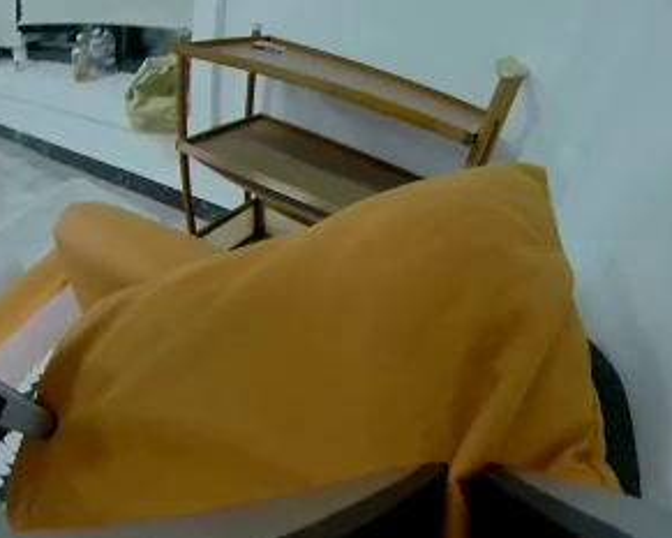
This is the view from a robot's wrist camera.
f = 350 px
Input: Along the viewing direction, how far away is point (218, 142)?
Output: Roughly 89.1 centimeters.
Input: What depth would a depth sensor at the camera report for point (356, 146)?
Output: About 95.3 centimeters.
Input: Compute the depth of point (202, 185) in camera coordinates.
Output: 131.5 centimeters.
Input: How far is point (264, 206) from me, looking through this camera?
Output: Close to 119.0 centimeters.
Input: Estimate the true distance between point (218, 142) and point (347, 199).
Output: Close to 37.3 centimeters.
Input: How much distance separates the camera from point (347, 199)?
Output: Roughly 78.1 centimeters.
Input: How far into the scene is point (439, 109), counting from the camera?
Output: 65.0 centimeters from the camera.
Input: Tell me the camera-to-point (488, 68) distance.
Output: Roughly 68.0 centimeters from the viewpoint.
